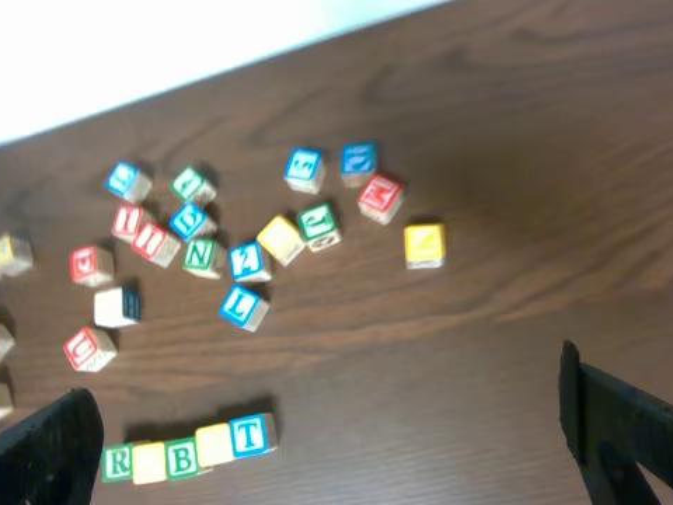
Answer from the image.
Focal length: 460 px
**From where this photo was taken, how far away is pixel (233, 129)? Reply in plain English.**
The depth is 505 mm.

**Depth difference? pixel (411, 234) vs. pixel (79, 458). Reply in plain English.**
Pixel (411, 234) is 314 mm farther back.

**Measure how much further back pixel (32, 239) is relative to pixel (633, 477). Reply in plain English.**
426 mm farther.

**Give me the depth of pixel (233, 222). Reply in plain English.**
Roughly 470 mm from the viewpoint.

